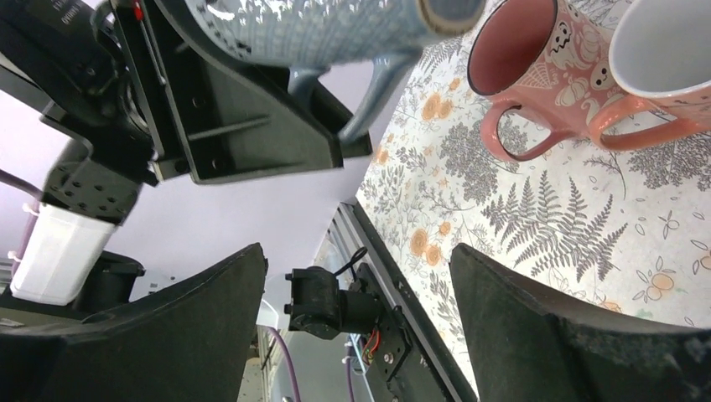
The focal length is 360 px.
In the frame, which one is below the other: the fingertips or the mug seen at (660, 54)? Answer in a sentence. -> In the frame, the fingertips are below the mug seen at (660, 54).
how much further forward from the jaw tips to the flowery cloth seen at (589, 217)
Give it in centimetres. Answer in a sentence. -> The forward offset of the flowery cloth seen at (589, 217) from the gripper's fingertips along the gripper's pointing direction is 11 centimetres.
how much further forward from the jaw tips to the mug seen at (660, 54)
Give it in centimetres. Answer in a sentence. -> The forward offset of the mug seen at (660, 54) from the gripper's fingertips along the gripper's pointing direction is 14 centimetres.
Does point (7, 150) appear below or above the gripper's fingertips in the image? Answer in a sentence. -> In the image, point (7, 150) is above the gripper's fingertips.
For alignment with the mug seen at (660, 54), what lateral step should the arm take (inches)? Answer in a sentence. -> Measured left/right from the fingertips, the mug seen at (660, 54) sits 8 inches right.
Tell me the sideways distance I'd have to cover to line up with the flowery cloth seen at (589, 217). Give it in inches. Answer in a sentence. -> The TCP must translate sideways to align with the flowery cloth seen at (589, 217), by 8 inches right.
